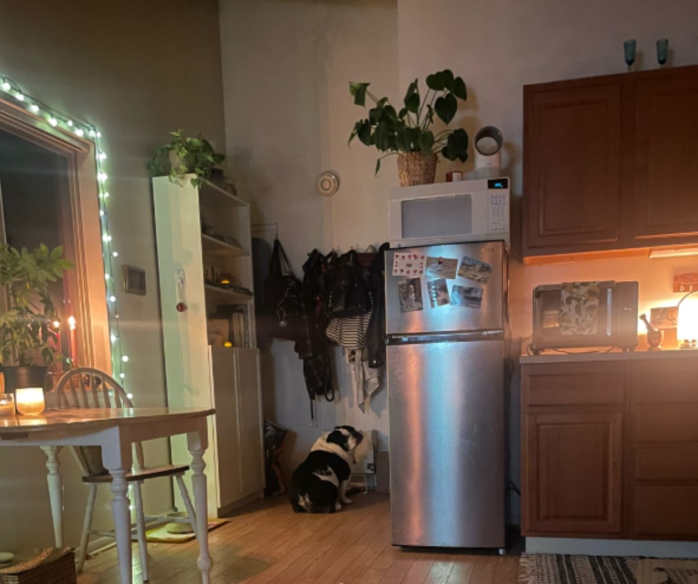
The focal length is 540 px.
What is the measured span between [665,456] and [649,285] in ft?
2.83

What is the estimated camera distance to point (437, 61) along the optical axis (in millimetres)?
2932

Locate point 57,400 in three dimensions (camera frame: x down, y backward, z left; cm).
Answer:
(41, -205, 111)

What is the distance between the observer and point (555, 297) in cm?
249

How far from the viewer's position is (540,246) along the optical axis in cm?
253

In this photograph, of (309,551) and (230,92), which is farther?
(230,92)

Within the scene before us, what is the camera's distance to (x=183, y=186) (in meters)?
3.07

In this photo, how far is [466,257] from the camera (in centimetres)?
240

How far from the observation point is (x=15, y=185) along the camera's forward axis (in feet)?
7.69

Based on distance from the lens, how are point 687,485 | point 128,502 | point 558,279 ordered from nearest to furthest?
point 128,502, point 687,485, point 558,279

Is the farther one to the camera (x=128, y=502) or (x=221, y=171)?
(x=221, y=171)

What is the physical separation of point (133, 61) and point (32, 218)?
1.19 metres

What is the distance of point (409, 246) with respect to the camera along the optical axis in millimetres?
2594

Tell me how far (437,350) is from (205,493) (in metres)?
1.14

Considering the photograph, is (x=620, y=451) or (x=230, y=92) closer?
(x=620, y=451)

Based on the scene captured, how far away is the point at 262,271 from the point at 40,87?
192 centimetres

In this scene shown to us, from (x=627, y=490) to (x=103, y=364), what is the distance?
245 centimetres

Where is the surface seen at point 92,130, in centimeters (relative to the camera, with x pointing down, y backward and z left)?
(-81, -270, 129)

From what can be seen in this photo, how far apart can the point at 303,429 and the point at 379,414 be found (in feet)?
1.90

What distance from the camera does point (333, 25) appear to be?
3.91 m

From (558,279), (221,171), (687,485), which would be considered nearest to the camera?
(687,485)

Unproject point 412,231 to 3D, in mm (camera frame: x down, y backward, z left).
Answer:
(-302, -2666, -314)

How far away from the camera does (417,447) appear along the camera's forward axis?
2.44m
